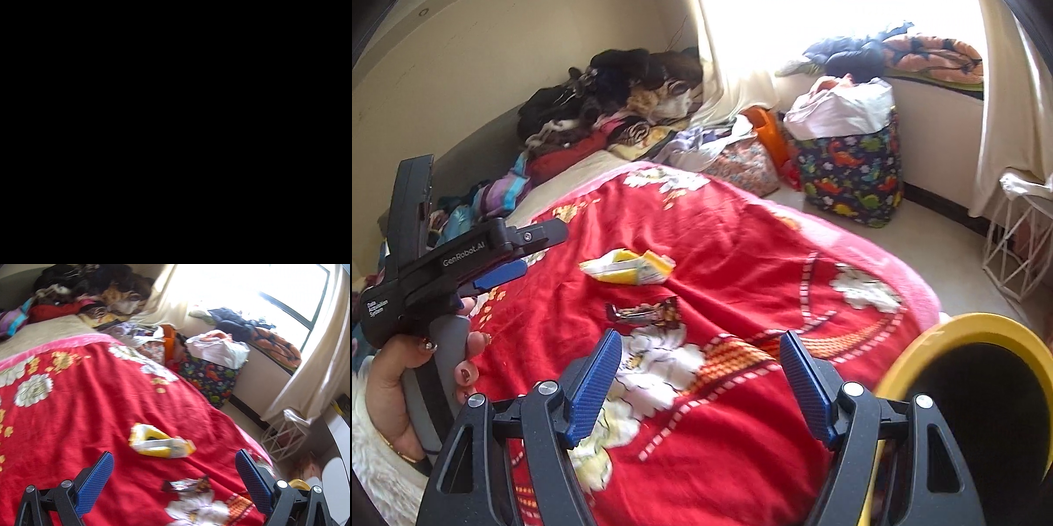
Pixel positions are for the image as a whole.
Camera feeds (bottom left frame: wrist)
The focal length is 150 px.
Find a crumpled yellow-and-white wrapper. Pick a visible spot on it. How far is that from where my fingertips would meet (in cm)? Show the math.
Where the fingertips would meet: pixel (172, 451), depth ≈ 13.1 cm
Crumpled yellow-and-white wrapper: pixel (159, 443), depth ≈ 22.2 cm
Forward = object depth - fingertip depth = 22.2 - 13.1 = 9.1 cm
Right of the fingertips ≈ -1.9 cm
Down from the fingertips ≈ 1.2 cm
Total distance = √(forward² + right² + down²) = √(9.1² + (-1.9)² + 1.2²) = 9.4 cm
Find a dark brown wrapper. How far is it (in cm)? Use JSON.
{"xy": [187, 485], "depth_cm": 19.5}
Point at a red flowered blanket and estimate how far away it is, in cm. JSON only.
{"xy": [87, 427], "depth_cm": 20.7}
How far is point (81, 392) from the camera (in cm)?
26.3
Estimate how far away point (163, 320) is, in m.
1.344
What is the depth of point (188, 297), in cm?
121.6
